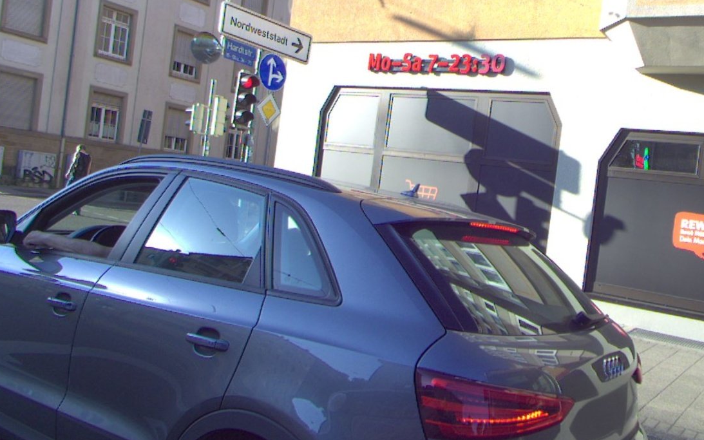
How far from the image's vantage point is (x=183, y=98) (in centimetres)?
3062

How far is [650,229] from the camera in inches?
337

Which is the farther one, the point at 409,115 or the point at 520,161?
the point at 409,115

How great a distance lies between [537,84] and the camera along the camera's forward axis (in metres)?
9.65

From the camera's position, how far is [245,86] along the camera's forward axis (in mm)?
36082

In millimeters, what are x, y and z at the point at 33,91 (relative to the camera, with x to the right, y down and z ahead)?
(-11769, -4662, 26272)

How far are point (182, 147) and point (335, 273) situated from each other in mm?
29184

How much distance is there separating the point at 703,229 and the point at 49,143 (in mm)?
24778

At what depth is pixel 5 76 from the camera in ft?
83.9

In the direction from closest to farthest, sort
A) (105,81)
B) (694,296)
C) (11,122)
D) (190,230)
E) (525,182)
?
(190,230)
(694,296)
(525,182)
(11,122)
(105,81)

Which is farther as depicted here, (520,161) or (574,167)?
(520,161)

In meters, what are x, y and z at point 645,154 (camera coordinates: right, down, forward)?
(6.11, -1.31, 12.47)

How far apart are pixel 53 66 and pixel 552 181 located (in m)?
22.7

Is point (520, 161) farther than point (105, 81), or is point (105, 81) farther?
point (105, 81)

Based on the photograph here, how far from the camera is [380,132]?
38.2 ft

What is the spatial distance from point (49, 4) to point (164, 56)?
4816 mm

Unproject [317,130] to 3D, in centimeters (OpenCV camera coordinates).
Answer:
(-62, -168, 1255)

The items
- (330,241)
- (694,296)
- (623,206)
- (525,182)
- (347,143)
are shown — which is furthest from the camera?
(347,143)

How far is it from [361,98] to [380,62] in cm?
78

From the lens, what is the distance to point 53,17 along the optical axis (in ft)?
86.2

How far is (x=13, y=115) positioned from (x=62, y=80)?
7.06ft

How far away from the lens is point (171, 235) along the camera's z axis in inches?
112

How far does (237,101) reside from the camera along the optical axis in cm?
3281
